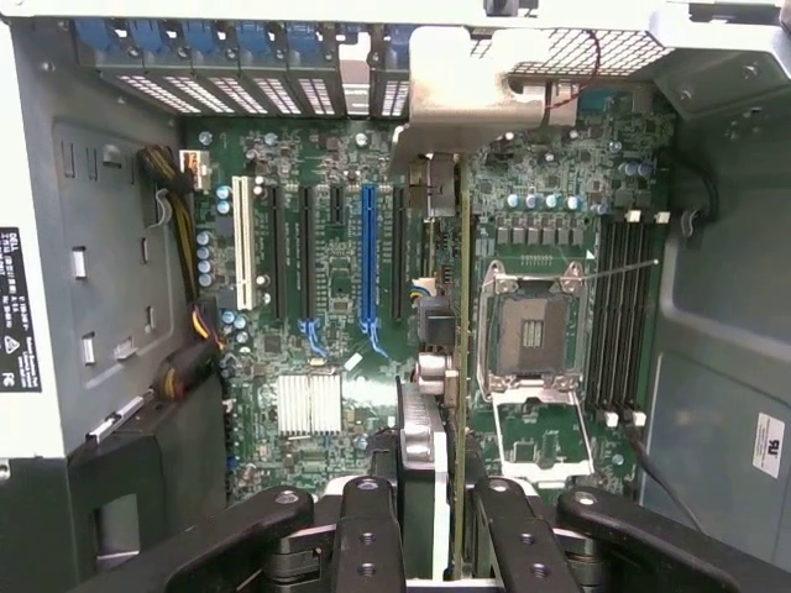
Gust hitting the square processor socket on its centre-facing side: would it move right or left in the photo?
right
Which side edge of the frame is the square processor socket closest to: left or right?
right
